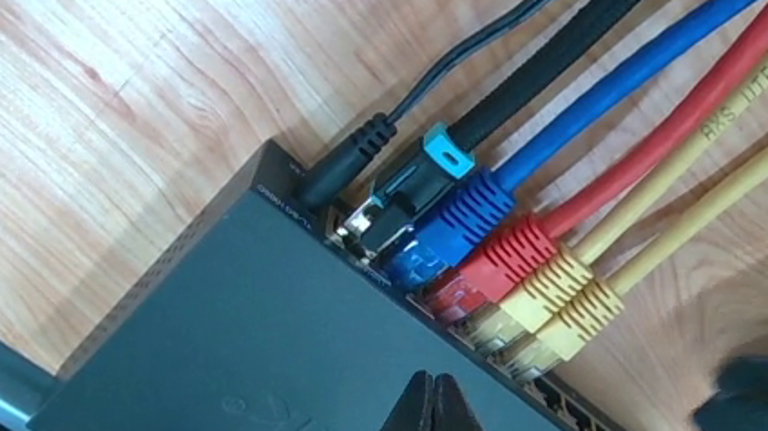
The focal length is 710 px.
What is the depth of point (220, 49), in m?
0.153
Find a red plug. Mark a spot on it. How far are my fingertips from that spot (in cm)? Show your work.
Where the fingertips would meet: pixel (432, 394), depth ~ 14.9 cm
Red plug: pixel (517, 250), depth ~ 16.6 cm
Ahead = object depth - fingertip depth = 16.6 - 14.9 = 1.7 cm
Right of the fingertips ~ 2.0 cm
Down from the fingertips ~ -3.1 cm
Total distance = sqrt(ahead**2 + right**2 + down**2) = sqrt(1.7**2 + 2.0**2 + (-3.1)**2) = 4.1 cm
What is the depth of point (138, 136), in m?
0.164
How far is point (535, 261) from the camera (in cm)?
16.8
